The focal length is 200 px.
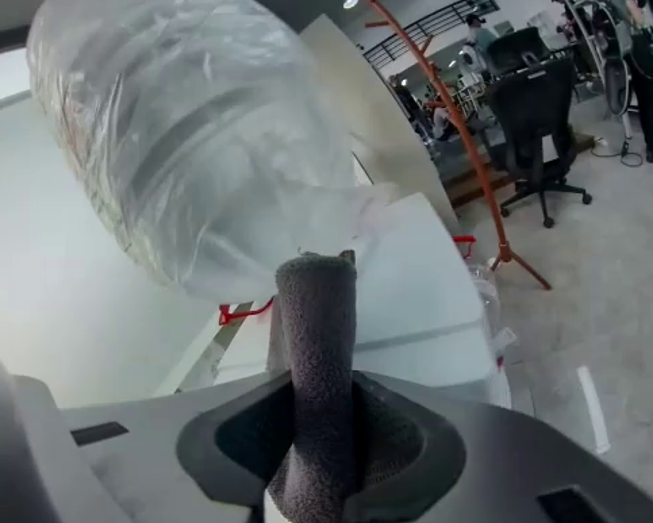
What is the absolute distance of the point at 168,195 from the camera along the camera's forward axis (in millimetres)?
116

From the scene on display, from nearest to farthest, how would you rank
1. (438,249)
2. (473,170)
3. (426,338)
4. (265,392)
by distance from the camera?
(265,392) → (426,338) → (438,249) → (473,170)

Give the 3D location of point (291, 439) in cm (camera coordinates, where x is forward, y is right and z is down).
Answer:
(8.0, -1.7, 8.8)

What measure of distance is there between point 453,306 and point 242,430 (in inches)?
4.65

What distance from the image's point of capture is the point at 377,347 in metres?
0.112

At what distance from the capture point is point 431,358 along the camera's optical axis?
0.294 feet

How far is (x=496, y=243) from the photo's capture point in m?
1.172

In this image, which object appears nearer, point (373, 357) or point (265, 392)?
point (265, 392)

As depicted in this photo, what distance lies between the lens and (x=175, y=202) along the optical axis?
118 millimetres

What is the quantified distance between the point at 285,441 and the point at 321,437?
19 millimetres

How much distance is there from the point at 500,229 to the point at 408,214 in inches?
37.55

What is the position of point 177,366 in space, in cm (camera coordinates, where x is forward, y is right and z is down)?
(47.0, -43.3, 30.2)

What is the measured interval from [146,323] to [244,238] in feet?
1.932

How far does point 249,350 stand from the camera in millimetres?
197

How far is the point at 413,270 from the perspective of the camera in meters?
0.144

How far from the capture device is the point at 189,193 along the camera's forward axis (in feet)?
0.390

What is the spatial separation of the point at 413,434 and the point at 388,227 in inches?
7.71

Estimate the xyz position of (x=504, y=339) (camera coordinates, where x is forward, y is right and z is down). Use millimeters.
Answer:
(181, 205, 87)

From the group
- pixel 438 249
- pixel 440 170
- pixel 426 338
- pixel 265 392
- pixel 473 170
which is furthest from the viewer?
pixel 440 170

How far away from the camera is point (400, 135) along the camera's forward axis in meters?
1.172

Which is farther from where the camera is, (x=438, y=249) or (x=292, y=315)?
(x=438, y=249)

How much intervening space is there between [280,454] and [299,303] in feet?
0.247

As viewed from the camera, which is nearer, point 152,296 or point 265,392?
point 265,392
